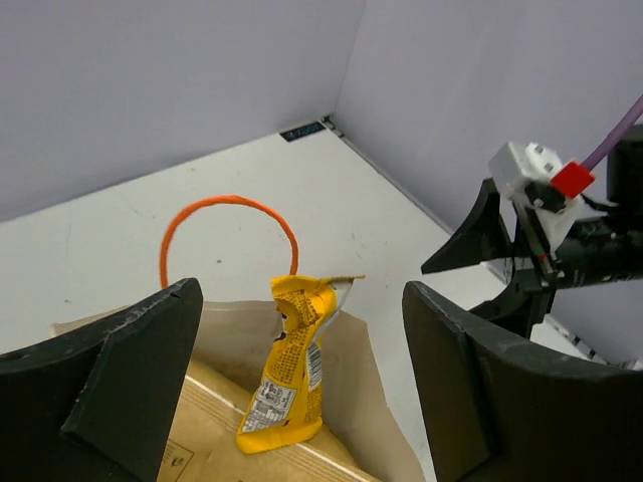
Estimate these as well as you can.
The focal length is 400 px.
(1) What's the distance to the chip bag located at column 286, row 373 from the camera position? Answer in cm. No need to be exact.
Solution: 24cm
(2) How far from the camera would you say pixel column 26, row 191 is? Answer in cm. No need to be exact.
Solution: 57cm
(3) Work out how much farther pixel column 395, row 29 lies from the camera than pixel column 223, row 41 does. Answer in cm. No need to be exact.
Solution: 10cm
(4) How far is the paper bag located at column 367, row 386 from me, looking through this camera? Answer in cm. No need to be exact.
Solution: 28cm
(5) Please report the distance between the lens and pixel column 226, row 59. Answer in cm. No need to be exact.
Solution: 63cm
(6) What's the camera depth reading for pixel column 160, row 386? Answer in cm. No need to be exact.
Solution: 11cm
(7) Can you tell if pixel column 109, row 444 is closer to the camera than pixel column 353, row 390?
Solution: yep
